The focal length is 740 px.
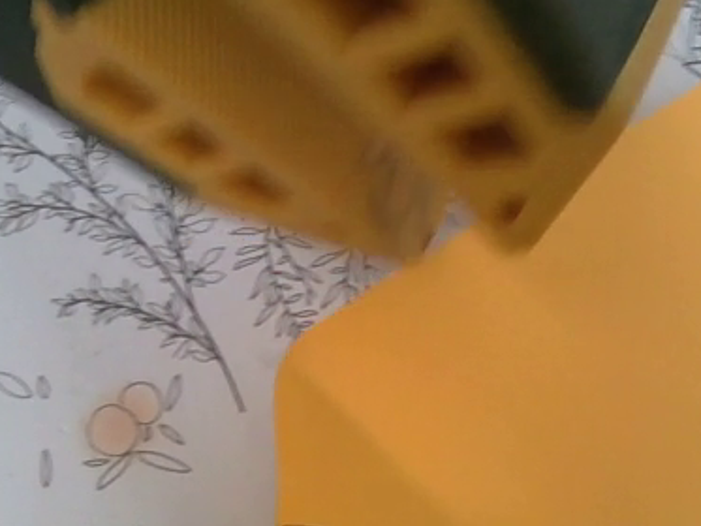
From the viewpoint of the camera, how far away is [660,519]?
0.503 feet

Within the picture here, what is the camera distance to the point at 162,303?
15.0 cm

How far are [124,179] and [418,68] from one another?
0.334 feet

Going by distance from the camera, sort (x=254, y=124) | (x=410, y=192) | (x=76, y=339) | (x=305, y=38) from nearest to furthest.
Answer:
(x=305, y=38) < (x=254, y=124) < (x=410, y=192) < (x=76, y=339)

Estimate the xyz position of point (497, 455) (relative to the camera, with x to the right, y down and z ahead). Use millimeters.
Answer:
(29, 39, 152)

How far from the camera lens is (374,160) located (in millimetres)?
109

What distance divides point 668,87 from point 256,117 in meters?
0.146

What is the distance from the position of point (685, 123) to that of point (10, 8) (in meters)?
0.164

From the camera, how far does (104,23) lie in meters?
0.077

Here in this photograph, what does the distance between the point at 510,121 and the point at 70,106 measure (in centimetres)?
5.4

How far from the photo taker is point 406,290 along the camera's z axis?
0.162 metres

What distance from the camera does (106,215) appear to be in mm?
155

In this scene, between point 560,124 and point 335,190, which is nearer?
point 560,124

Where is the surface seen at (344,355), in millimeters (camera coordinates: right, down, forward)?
(-1, 19, 154)

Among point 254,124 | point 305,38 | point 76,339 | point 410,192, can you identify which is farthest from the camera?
point 76,339

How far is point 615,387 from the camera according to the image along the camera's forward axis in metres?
0.162

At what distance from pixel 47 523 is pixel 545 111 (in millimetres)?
112

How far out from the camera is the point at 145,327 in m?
0.147

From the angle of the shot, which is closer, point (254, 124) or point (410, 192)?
point (254, 124)

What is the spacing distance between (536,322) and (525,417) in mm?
21

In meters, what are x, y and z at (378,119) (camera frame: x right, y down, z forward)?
(0.003, -0.015, 0.080)

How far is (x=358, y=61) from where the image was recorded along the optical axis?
7.1 centimetres

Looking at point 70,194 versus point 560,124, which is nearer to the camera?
point 560,124
